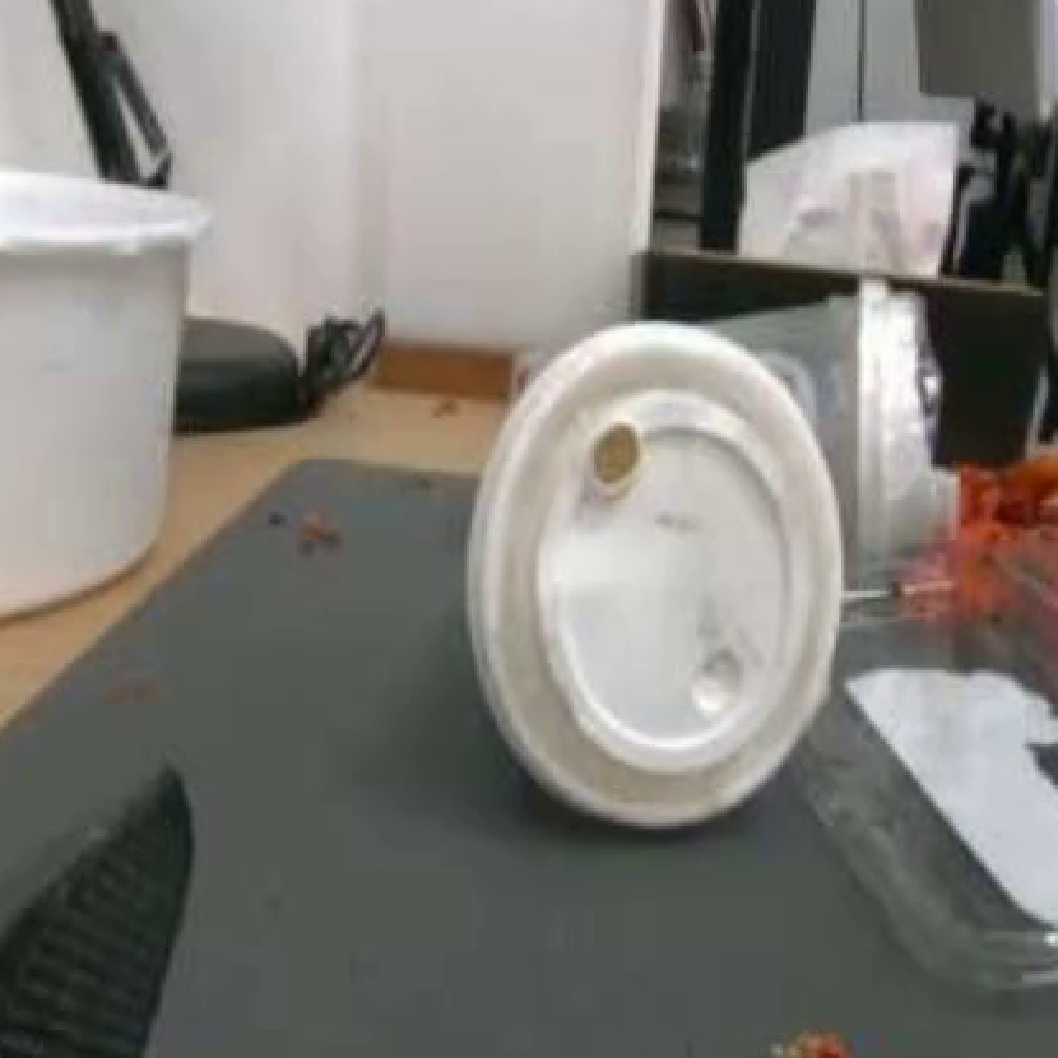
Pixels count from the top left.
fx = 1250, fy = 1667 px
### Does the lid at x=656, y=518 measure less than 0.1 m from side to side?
yes

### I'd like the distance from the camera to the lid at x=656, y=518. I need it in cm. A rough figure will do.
28

